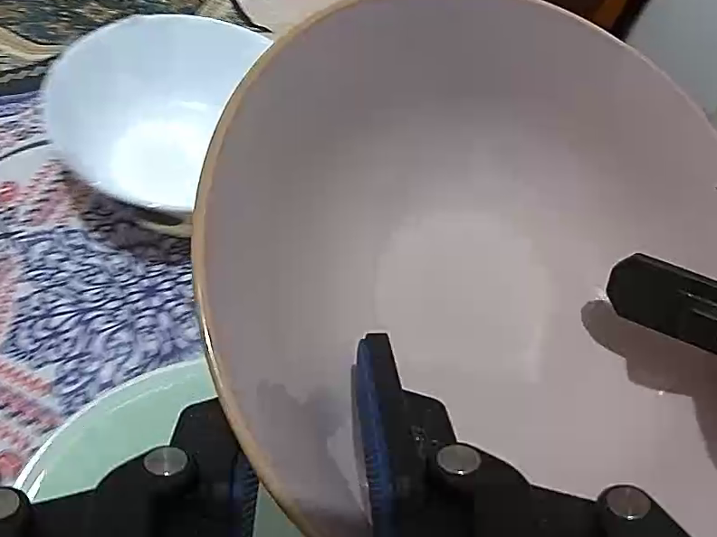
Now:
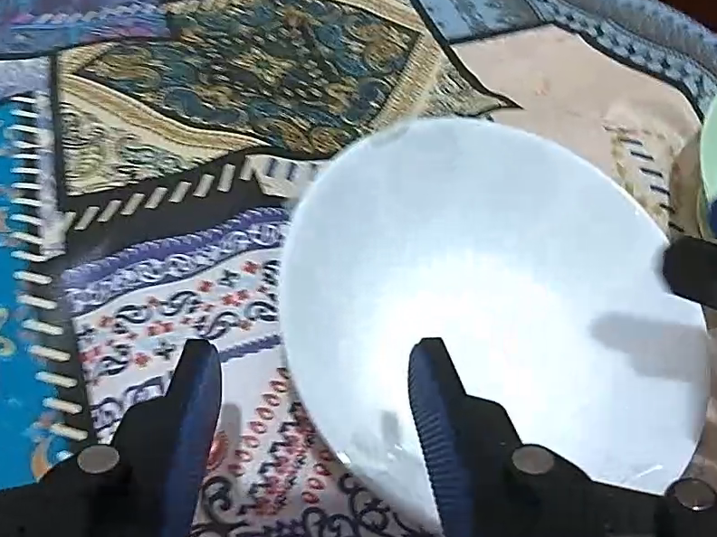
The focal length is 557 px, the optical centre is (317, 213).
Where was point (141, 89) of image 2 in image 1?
[10, 24]
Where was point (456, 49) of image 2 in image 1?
[240, 0]
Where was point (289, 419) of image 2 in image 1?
[58, 178]
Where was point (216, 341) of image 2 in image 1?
[23, 140]
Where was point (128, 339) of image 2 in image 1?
out of view
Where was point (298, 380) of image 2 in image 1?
[44, 118]
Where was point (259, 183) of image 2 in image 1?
hidden
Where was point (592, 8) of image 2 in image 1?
out of view
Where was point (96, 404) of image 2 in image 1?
out of view
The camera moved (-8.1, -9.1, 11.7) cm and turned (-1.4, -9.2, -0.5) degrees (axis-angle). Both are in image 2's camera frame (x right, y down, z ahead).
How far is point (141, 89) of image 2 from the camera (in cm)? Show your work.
Match in image 1: (10, 24)
Lens distortion: too large to triangulate
Depth by eye ≈ 26.8 cm
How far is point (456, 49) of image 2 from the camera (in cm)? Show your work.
Match in image 1: (240, 0)
Lens distortion: too large to triangulate
Depth by eye ≈ 33.9 cm
